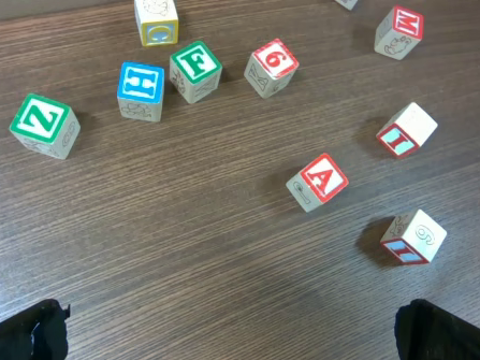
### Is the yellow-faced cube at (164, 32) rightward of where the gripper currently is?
no

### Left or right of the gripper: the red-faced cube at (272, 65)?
right

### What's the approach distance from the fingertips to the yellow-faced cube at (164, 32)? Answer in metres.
approximately 0.235 metres

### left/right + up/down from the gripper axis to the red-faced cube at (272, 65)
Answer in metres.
right 0.026 metres; up 0.043 metres

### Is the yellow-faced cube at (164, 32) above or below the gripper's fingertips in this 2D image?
above

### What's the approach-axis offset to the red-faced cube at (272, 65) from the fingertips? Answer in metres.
approximately 0.218 metres

